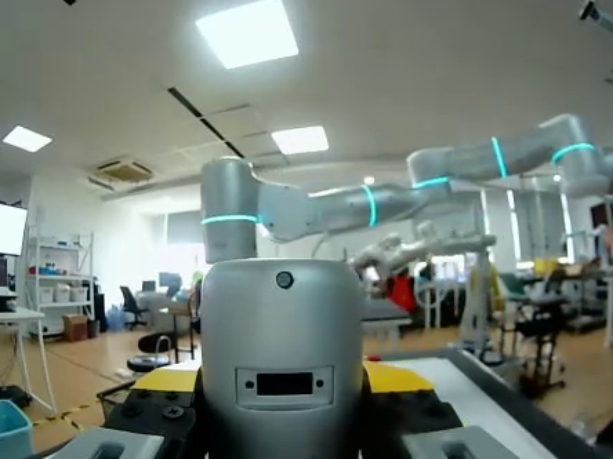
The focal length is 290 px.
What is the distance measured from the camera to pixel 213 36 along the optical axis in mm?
1597

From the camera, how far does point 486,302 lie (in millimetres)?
1971

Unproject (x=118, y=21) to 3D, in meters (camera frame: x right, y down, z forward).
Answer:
(-1.222, -1.423, 1.271)

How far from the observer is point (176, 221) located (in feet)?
17.730

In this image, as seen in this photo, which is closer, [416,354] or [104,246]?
[416,354]

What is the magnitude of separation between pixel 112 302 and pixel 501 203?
7218mm

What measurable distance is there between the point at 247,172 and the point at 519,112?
3.557 m

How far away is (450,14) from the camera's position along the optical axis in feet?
4.776

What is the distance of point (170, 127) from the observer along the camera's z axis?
9.297 feet

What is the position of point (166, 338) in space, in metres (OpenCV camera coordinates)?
(-0.883, 0.692, 1.613)

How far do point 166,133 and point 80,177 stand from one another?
2.110m

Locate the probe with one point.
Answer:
(283, 381)

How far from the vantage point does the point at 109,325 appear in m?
4.105

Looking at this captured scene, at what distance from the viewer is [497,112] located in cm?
263.7

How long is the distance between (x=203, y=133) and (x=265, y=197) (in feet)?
9.656

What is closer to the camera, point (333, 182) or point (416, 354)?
point (416, 354)

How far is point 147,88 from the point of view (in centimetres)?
209.3
